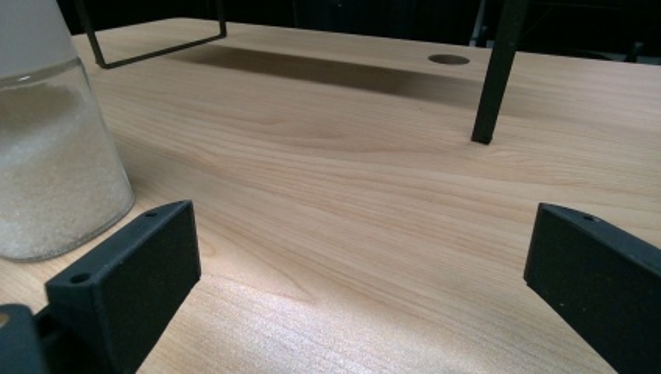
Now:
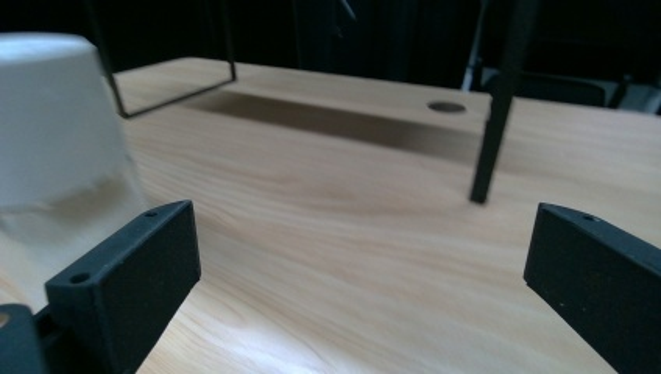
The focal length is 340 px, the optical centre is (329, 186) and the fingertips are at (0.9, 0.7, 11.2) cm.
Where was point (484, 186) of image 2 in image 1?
[487, 128]
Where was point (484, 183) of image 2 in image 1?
[487, 125]
